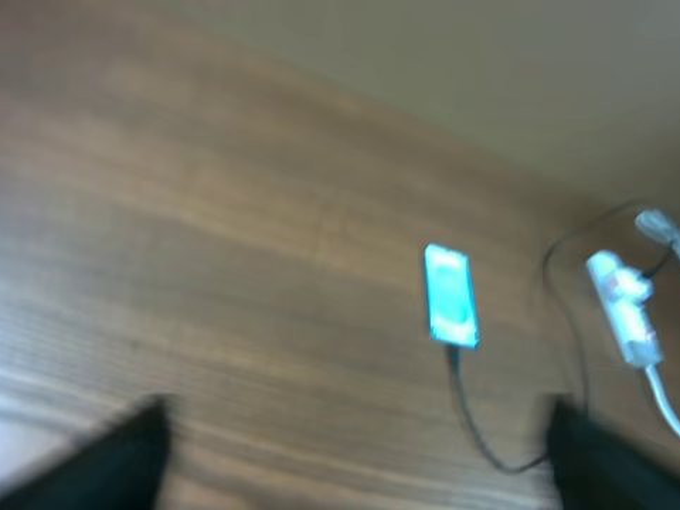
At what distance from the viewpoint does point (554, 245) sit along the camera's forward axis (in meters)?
0.783

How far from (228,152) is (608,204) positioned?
797 millimetres

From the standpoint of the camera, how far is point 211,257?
507 mm

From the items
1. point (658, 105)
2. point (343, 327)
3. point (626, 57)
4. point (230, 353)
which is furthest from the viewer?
point (658, 105)

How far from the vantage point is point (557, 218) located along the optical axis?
83.8 cm

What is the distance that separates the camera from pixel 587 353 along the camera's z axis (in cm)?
65.4

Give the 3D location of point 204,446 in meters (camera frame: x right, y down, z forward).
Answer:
(-0.115, 0.164, 0.396)

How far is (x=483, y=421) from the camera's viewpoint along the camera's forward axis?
51.8cm

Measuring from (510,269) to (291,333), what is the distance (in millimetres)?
381

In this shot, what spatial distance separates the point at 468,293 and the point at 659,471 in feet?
1.900

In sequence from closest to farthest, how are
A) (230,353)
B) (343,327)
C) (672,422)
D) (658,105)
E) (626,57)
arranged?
(230,353)
(343,327)
(672,422)
(626,57)
(658,105)

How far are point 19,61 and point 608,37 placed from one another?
0.814m

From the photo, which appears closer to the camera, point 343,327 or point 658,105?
point 343,327

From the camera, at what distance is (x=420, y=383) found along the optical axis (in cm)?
51.6

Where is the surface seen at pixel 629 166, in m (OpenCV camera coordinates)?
(0.570, -0.174, 0.870)

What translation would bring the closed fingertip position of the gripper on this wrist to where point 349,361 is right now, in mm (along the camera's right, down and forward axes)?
(7, 82, 401)

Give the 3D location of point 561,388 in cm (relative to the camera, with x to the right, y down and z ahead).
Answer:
(29.5, 17.8, 59.4)

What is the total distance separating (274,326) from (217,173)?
8.49 inches

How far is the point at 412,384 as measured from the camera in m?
0.510

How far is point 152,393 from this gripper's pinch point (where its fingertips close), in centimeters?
36.3

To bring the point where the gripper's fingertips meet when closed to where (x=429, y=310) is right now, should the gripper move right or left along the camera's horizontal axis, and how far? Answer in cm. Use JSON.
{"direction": "right", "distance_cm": 11.1}

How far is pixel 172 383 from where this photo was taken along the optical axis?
41.6 centimetres

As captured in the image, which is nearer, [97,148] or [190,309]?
[190,309]

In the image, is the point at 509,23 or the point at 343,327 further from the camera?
the point at 509,23

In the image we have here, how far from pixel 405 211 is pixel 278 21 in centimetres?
35.8

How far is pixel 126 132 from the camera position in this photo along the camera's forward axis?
56.1 cm

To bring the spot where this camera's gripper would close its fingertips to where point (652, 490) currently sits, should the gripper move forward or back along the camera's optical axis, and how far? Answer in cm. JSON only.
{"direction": "back", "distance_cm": 3.9}
